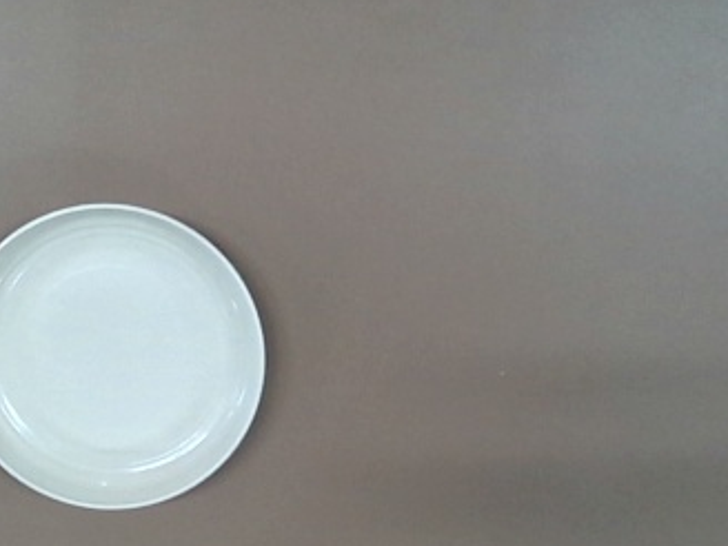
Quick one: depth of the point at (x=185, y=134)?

53.7cm

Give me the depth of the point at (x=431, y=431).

58.0cm

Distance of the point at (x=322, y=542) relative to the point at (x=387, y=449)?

7.8cm

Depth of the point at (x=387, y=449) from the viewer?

57.7cm

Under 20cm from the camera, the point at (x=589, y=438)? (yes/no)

No

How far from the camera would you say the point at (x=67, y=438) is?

54.2cm

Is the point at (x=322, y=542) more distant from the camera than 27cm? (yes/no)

Yes

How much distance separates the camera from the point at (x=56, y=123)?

52.4cm

